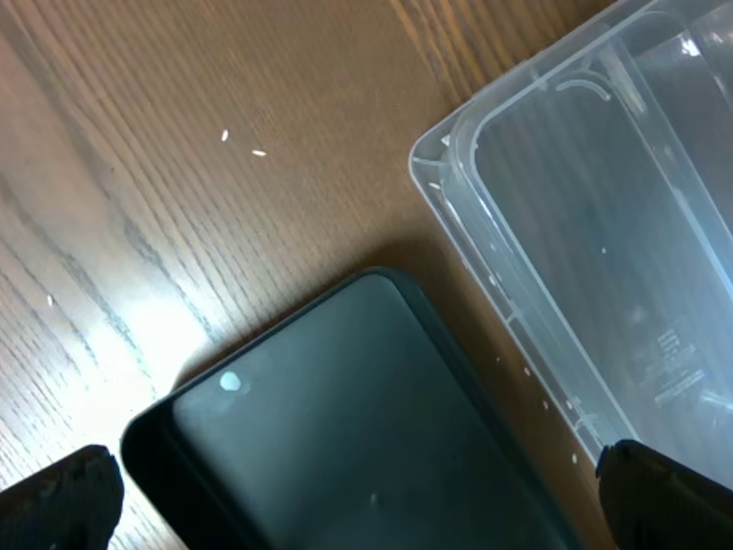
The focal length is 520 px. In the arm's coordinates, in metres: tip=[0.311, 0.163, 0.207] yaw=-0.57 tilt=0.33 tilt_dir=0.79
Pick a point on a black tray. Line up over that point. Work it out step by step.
Black tray: at (338, 431)
Going straight down, the gripper lands at: (328, 295)
Error right in the image ≈ 0.006 m
Error up in the image ≈ -0.086 m
Image right, in the arm's axes = (cos(yaw), sin(yaw)) = (cos(-0.57), sin(-0.57)) = (0.842, -0.540)
Image up, in the arm's axes = (-sin(yaw), cos(yaw)) = (0.540, 0.842)
Move = error right × image right + error up × image up = 0.006 × (0.842, -0.540) + (-0.086) × (0.540, 0.842) = (-0.041, -0.076) m
Target = tip + move = (0.311, 0.163) + (-0.041, -0.076) = (0.270, 0.087) m
Length of the move = √((-0.041)² + (-0.076)²) = 0.086 m
Lined up before the move (within 0.02 m)? 0.086 ≥ 0.02, so no
